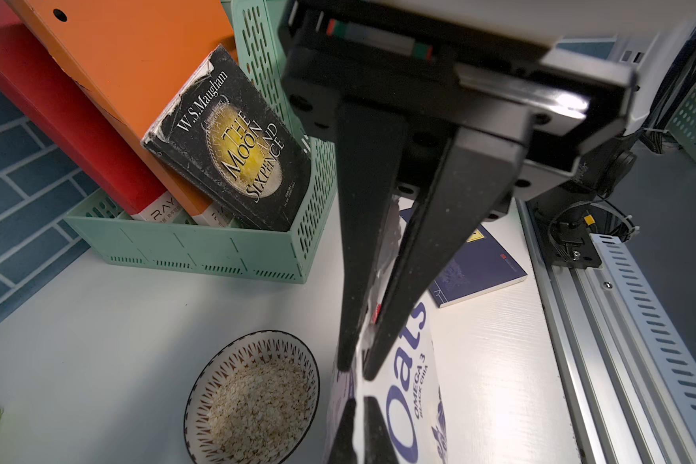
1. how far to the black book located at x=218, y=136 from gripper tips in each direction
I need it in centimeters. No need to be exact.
15 to the left, 6 up, 25 forward
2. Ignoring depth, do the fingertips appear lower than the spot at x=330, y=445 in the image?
no
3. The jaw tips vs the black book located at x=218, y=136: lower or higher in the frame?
lower
